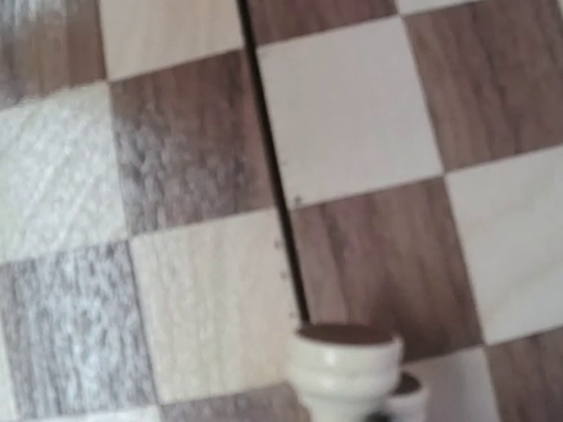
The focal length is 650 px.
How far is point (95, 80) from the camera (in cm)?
12.4
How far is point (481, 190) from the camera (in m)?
0.113
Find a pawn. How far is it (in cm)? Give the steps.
Location: (344, 367)
Edges: (287, 375), (399, 375)
Size in the image = 399 - 287 = 112 px
Physical size ≈ 1.5 cm
Distance = focal length × physical size / size in the image = 650 × 1.5 / 112 = 8.7 cm
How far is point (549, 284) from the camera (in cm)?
10.9
